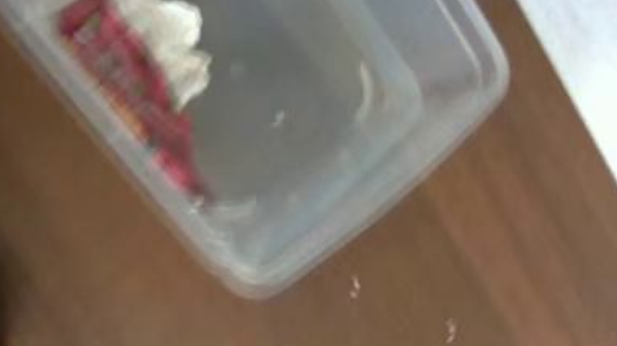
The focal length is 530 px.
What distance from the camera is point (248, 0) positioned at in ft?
1.17

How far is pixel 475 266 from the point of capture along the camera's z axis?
16.49 inches

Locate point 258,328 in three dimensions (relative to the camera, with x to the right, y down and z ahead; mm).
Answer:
(-34, 107, 356)

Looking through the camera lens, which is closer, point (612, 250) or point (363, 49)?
point (363, 49)

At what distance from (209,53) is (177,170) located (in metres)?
0.08

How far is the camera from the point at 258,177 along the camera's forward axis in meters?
0.35

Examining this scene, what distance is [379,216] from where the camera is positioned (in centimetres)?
39.2

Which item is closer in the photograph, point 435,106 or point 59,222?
point 59,222

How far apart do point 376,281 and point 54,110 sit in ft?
0.81

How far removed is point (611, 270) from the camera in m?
0.47

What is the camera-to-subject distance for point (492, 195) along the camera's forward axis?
0.43 meters

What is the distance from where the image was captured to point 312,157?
0.37 meters

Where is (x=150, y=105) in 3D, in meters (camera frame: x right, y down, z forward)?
(-0.100, -0.043, 0.331)

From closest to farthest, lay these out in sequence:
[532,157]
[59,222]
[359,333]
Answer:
[59,222], [359,333], [532,157]

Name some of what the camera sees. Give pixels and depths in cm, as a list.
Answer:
- crumpled white tissue [134,12]: 32.4 cm
- red wrapper [128,77]: 32.7 cm

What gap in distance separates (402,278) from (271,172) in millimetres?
129

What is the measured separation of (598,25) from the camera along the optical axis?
388 millimetres

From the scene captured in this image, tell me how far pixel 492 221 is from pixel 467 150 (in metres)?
0.06
